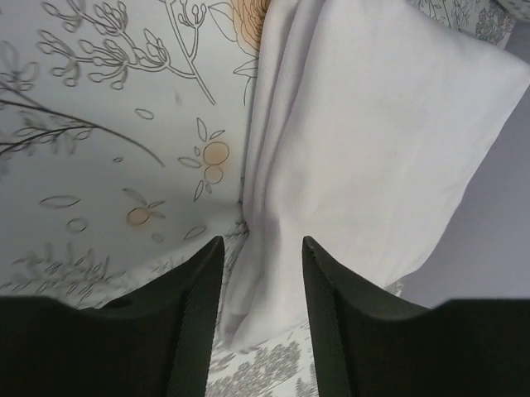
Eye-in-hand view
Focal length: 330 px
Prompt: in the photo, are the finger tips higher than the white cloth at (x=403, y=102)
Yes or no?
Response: No.

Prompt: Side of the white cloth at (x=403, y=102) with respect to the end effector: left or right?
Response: Right.

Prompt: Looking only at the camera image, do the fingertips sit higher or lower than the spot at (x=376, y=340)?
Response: Higher.

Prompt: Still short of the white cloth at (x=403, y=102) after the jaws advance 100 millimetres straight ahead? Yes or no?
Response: No.

